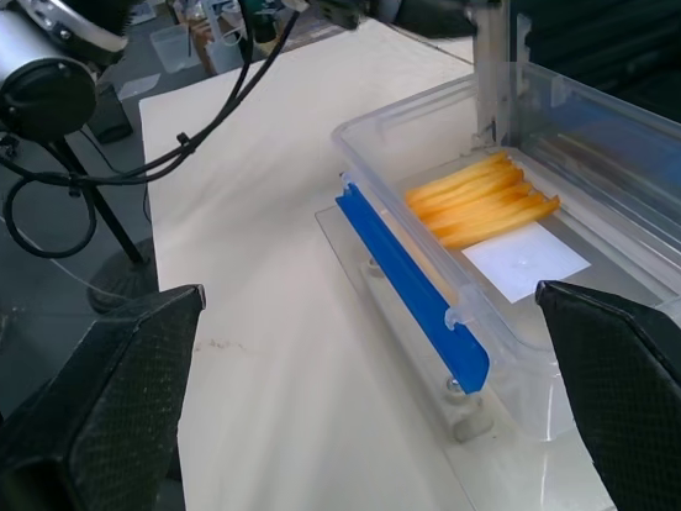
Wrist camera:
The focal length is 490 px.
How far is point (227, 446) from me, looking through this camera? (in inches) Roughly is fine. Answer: It's 10 in away.
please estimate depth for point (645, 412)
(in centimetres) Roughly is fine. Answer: Estimated at 7 cm.
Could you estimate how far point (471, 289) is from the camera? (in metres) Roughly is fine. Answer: That's 0.19 m.
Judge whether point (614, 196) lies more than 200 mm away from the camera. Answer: Yes.
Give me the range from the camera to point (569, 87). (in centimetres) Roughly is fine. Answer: The depth is 31 cm.
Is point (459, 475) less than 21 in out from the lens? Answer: Yes.
